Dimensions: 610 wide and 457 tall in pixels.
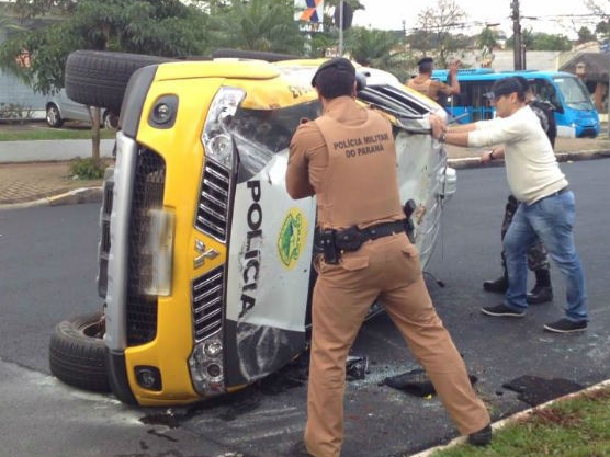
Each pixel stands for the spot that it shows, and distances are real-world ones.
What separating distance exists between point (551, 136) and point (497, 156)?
688 millimetres

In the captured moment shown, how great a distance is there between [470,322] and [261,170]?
2.72m

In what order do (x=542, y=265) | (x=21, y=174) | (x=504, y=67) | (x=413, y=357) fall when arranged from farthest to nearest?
(x=504, y=67), (x=21, y=174), (x=542, y=265), (x=413, y=357)

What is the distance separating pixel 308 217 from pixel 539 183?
2.11 metres

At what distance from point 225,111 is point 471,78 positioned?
102 feet

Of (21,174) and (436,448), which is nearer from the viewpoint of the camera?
(436,448)

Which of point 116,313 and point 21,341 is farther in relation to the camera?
point 21,341

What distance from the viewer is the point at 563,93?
3210cm

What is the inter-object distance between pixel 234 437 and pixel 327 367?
771 millimetres

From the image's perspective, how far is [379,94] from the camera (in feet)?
19.8

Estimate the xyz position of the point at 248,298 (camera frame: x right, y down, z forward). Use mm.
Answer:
(-288, 357, 4787)

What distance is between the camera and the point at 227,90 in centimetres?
463

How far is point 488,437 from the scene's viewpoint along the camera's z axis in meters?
4.39

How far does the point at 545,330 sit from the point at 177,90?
11.1 feet

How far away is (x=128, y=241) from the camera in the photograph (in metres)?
4.56

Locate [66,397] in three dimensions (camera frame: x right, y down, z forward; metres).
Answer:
(-1.35, 0.95, 5.31)

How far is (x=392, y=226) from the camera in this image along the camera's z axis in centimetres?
427

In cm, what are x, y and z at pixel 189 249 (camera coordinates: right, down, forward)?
(-55, 10, 450)

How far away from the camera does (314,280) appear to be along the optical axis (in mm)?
5389

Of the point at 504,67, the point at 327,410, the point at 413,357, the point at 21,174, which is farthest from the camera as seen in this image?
the point at 504,67

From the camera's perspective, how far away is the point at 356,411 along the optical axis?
503 cm

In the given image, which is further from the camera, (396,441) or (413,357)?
(413,357)

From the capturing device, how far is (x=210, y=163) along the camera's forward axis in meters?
4.53
